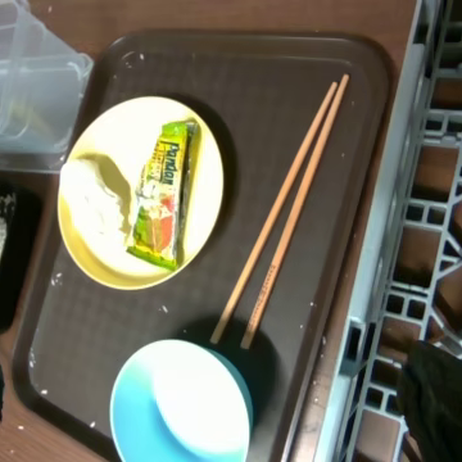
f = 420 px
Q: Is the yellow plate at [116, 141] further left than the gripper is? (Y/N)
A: Y
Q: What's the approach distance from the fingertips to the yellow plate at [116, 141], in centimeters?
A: 35.7
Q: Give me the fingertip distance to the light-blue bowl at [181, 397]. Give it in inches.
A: 11.3
